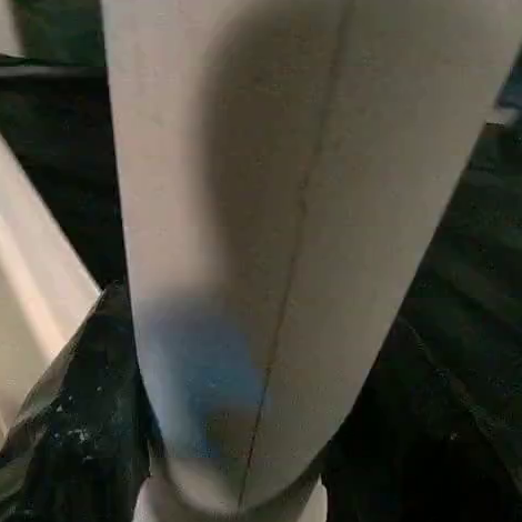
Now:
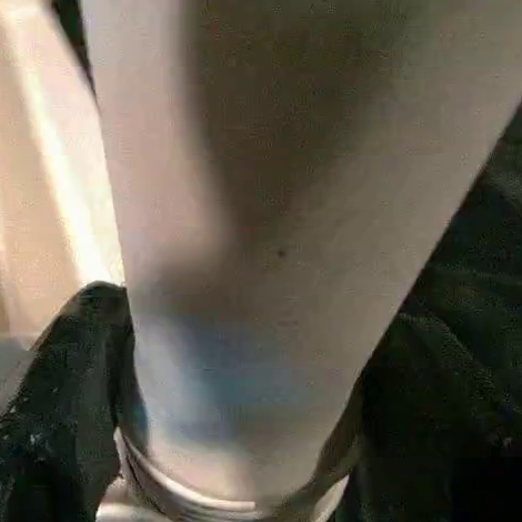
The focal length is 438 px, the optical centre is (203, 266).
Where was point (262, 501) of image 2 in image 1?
out of view
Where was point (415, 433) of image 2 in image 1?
on the gripper
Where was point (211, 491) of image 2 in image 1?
out of view
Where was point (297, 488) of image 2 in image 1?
out of view
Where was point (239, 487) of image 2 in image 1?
out of view
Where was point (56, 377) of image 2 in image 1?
on the gripper
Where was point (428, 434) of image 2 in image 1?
on the gripper
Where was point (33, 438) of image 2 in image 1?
on the gripper
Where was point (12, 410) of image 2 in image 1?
on the gripper
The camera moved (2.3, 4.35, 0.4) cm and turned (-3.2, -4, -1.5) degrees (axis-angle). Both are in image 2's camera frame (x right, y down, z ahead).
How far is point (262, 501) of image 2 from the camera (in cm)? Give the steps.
In image 1: out of view, so can't triangulate
Depth by eye ≈ 8.6 cm
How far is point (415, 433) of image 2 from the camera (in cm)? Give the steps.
In image 1: it moves with the camera, so can't triangulate
Depth by eye ≈ 6.9 cm
